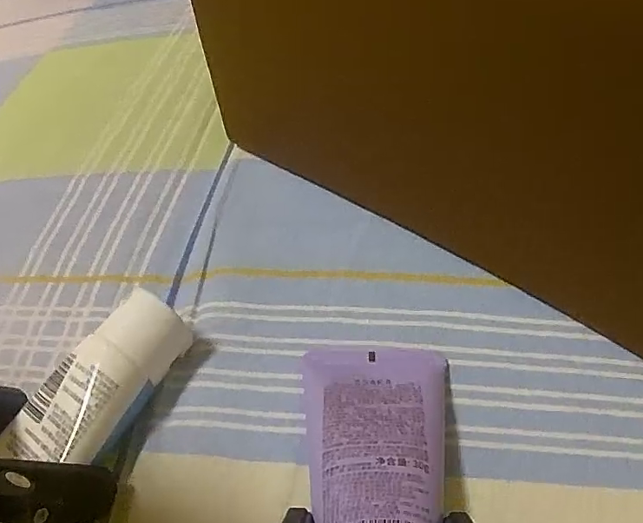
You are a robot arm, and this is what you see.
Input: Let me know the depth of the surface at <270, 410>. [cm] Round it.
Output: Roughly 20 centimetres from the viewpoint.
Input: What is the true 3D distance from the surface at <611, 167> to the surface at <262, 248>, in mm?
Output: Close to 137 millimetres.
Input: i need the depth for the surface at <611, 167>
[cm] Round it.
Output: 16 centimetres from the camera.
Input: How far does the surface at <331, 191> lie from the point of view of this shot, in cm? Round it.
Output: That's 26 centimetres.
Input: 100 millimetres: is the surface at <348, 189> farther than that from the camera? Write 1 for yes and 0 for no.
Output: 1
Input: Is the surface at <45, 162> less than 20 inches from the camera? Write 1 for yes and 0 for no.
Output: 1
